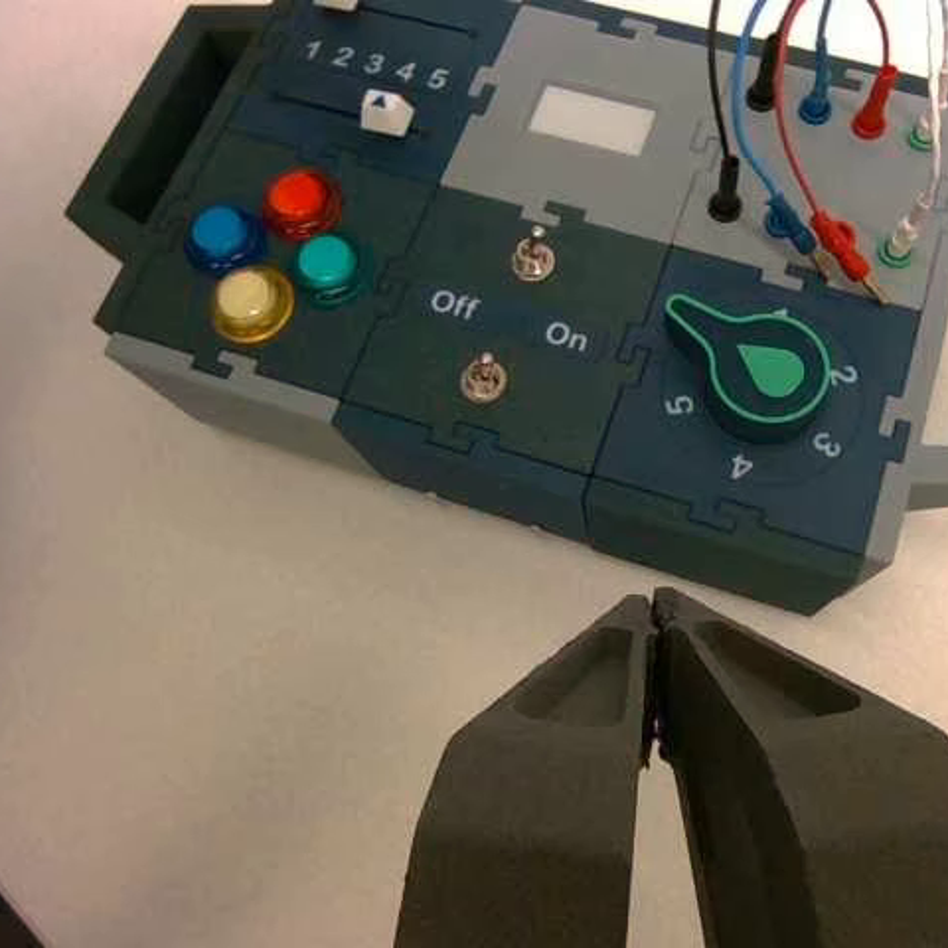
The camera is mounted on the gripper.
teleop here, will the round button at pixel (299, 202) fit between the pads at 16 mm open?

No

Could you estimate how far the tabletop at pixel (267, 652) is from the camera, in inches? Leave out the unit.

14.6

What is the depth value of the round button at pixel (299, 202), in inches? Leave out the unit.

12.9

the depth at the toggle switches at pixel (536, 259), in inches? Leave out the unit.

12.9

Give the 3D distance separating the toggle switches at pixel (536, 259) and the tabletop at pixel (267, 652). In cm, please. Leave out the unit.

20.9

